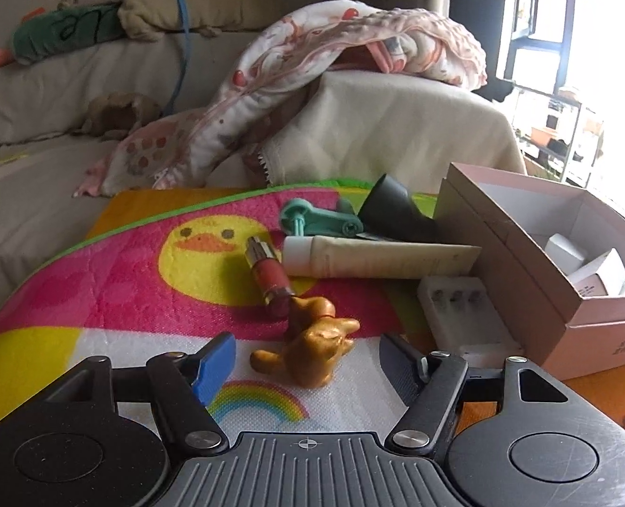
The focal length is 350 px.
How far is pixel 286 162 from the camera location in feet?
1.18

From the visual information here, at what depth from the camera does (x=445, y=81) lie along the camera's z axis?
441mm

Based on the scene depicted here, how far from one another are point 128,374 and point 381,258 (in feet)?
0.57

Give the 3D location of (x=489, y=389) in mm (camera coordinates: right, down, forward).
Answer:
(49, 37, 83)

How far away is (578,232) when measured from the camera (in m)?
0.32

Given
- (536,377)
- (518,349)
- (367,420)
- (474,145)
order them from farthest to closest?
(474,145) > (518,349) > (367,420) > (536,377)

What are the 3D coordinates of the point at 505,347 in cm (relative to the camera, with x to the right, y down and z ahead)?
(11.3, 5.5, 17.8)

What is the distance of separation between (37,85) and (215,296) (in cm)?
106.2

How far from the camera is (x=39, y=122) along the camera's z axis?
2.537 ft

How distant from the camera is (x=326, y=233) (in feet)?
0.92

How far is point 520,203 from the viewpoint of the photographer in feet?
1.03

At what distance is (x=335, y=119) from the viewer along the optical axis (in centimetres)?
36.0

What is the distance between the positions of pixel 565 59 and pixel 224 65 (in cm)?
245.3

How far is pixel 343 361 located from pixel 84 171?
61.9cm

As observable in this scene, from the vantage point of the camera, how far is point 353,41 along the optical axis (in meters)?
0.35

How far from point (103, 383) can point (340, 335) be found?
0.360ft

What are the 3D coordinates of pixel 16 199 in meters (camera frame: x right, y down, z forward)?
(-0.532, -0.097, 0.462)

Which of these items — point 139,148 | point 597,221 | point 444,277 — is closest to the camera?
point 444,277

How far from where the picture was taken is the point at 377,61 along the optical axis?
1.232 feet

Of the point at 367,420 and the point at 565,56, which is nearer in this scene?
the point at 367,420

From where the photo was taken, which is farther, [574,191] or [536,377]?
[574,191]

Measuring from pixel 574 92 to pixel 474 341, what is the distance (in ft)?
6.86

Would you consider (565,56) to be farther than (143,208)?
Yes
